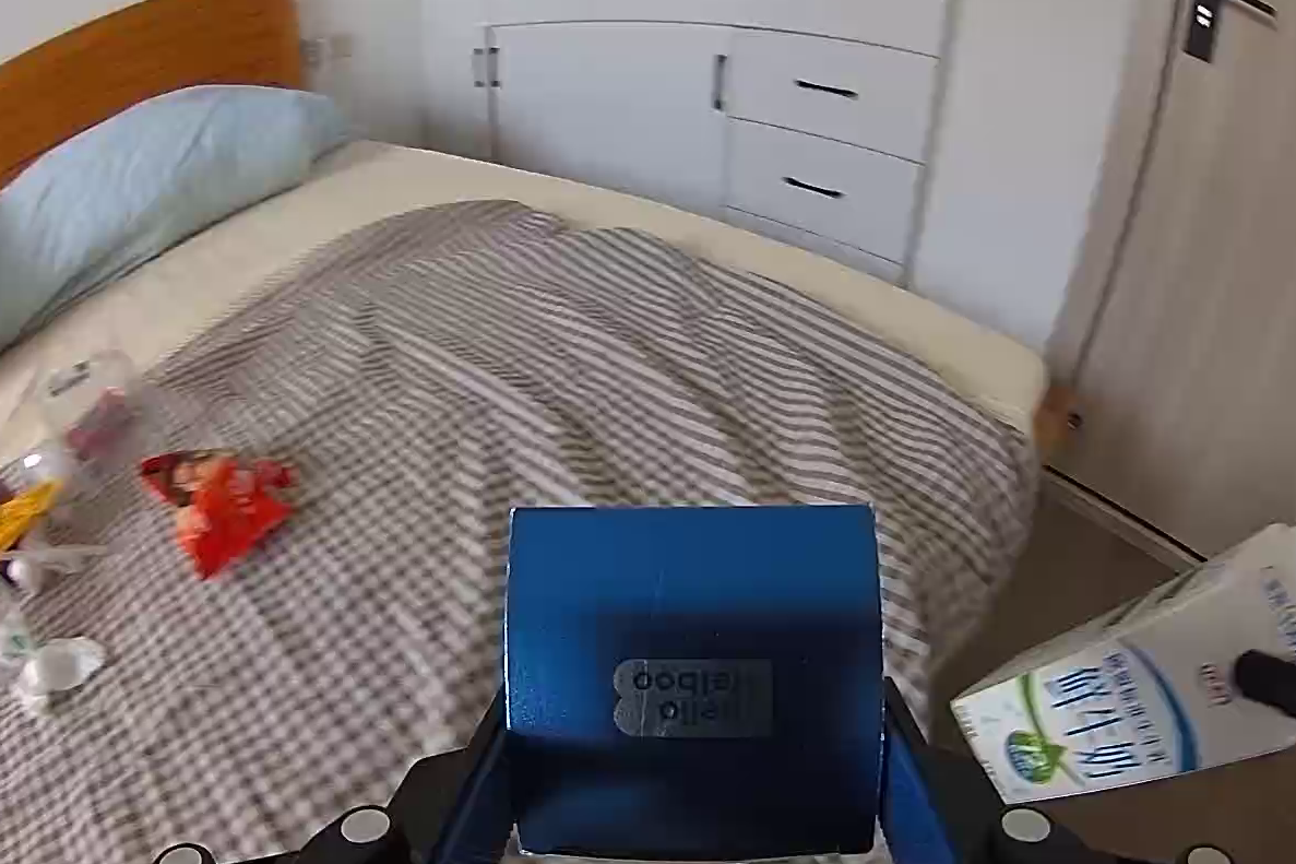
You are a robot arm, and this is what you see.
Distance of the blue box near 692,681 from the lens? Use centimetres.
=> 10.2 centimetres.
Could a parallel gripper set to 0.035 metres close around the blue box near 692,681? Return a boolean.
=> False
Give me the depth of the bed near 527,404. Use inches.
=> 19.8 inches.
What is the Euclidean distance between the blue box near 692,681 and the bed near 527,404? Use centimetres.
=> 43.8 centimetres.
